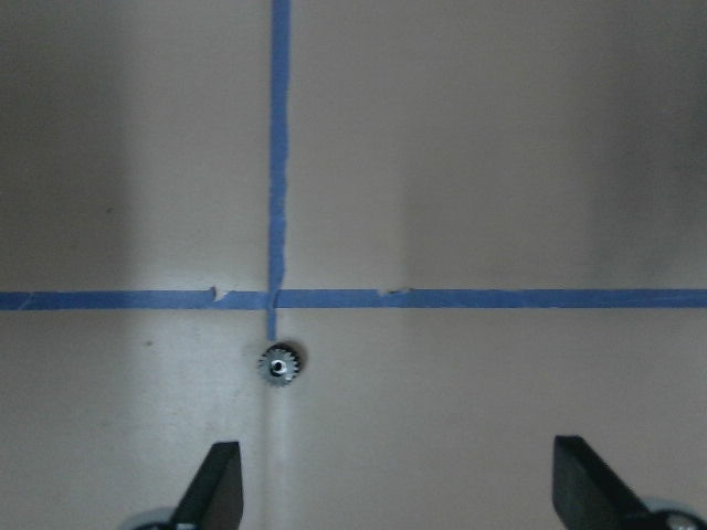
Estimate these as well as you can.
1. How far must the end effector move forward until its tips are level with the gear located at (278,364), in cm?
11.8cm
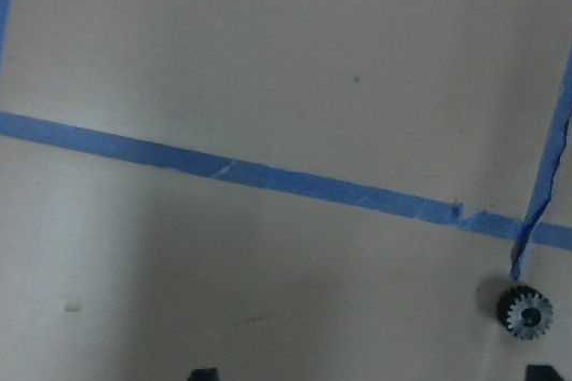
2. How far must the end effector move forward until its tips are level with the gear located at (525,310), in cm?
6.3cm
